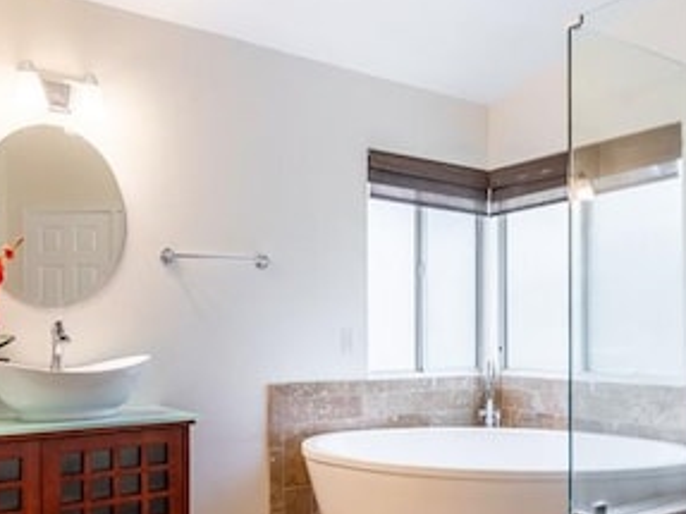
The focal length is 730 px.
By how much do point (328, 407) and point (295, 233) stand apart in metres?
0.84

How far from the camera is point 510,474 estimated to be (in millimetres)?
2493

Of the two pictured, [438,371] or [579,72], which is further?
[438,371]

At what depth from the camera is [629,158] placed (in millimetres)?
2963

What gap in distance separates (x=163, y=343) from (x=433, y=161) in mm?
1765

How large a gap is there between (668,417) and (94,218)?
231 cm

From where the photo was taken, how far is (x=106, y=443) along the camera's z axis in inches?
96.9

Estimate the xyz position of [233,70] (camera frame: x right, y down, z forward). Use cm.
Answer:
(-48, -81, 329)

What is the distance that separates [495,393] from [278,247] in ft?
4.96

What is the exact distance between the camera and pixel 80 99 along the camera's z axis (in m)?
2.91

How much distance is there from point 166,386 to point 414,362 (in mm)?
1520

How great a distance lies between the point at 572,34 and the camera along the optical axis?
272 cm

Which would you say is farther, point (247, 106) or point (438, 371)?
point (438, 371)

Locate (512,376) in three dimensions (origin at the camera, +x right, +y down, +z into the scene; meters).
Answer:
(0.94, 0.66, 3.93)

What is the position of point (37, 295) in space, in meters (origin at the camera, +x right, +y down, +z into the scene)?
(-1.14, 0.15, 2.76)

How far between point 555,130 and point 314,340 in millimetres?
1687

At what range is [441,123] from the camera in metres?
4.00

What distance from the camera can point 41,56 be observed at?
286 centimetres

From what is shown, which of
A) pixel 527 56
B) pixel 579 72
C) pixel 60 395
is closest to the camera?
pixel 60 395

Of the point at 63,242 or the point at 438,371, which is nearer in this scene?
the point at 63,242

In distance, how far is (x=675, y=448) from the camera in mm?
2442

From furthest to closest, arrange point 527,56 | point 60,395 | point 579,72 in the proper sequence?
1. point 527,56
2. point 579,72
3. point 60,395

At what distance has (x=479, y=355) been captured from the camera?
163 inches
